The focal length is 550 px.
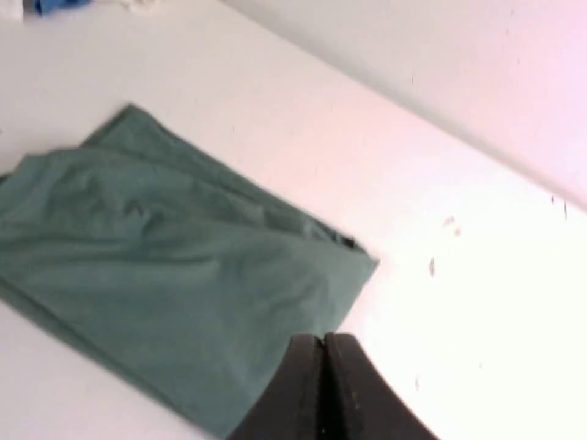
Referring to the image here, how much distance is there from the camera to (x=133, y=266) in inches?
19.23

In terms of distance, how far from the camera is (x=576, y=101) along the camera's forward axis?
54.9cm

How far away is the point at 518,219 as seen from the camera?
0.647 metres

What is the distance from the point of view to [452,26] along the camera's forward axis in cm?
55.7

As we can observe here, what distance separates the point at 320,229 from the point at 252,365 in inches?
7.10

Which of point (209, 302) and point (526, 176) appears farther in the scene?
point (526, 176)

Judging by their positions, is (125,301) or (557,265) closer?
(125,301)

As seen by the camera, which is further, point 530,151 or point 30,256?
point 530,151

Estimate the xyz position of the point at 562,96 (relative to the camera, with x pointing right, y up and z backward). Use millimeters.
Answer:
(269, 124, -554)

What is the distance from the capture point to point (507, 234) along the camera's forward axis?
63.2cm

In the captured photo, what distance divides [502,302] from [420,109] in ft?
0.822

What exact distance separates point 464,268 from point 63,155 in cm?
43.0

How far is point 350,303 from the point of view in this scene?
53.2cm

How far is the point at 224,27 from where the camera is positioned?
0.735 m

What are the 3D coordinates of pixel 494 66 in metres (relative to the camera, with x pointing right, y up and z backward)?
(0.206, 0.157, -0.569)

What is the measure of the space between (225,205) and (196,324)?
0.150 m

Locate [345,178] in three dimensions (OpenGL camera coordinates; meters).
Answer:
(0.059, 0.047, -0.632)

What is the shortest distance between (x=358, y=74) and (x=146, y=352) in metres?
0.421

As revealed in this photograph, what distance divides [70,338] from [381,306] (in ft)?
0.949

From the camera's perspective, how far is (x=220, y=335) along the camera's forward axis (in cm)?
45.8

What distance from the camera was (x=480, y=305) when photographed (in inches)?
22.63
